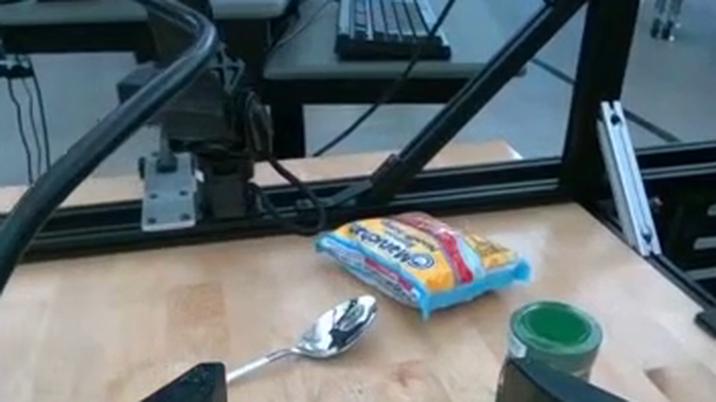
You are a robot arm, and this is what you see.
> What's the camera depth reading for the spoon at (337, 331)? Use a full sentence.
From where the picture was taken, the spoon at (337, 331) is about 0.478 metres away.
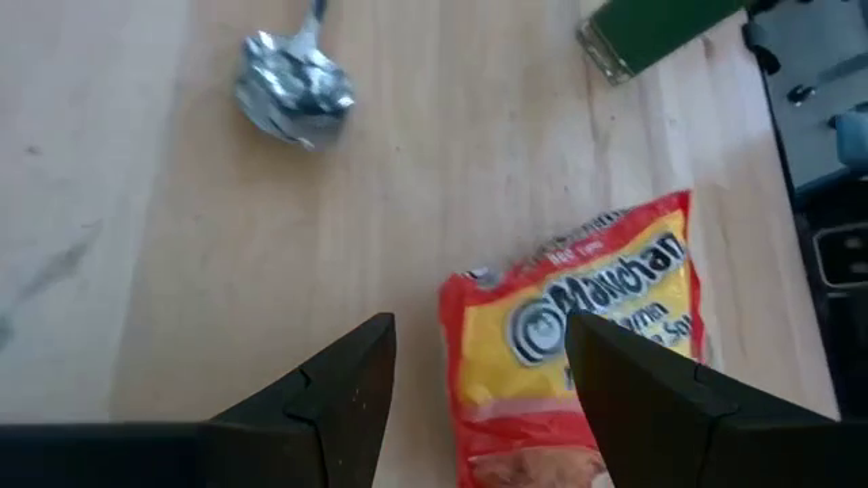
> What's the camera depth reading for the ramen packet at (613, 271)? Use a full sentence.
From where the picture was taken, the ramen packet at (613, 271) is about 0.155 metres away.
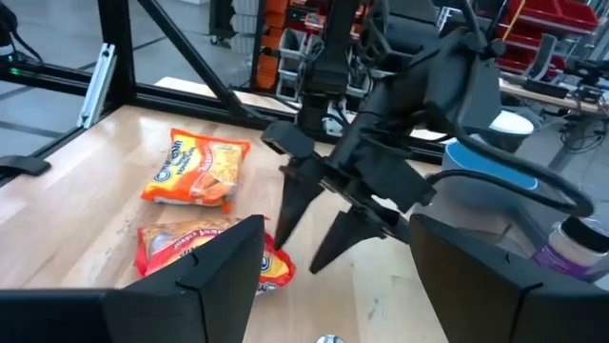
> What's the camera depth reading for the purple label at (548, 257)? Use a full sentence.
From where the picture was taken, the purple label at (548, 257) is about 0.350 metres away.
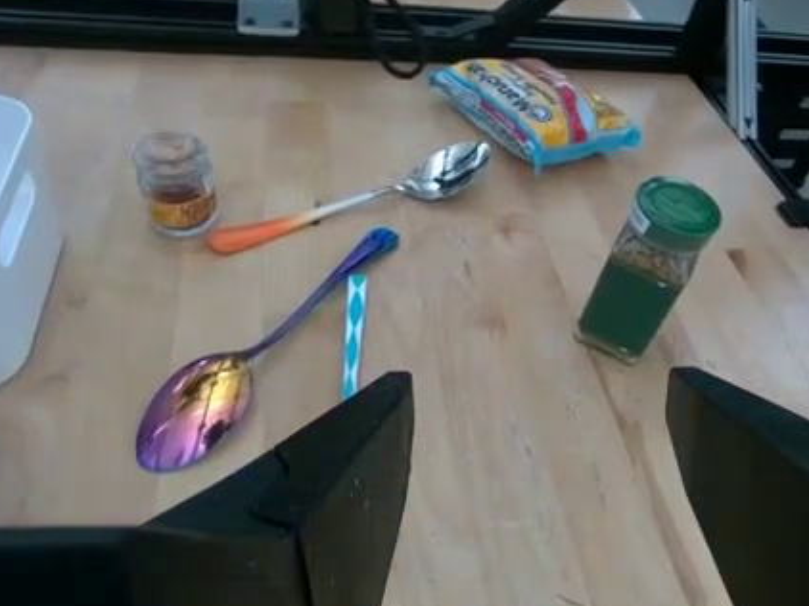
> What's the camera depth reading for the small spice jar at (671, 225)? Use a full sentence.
From where the picture was taken, the small spice jar at (671, 225) is about 0.303 metres away.
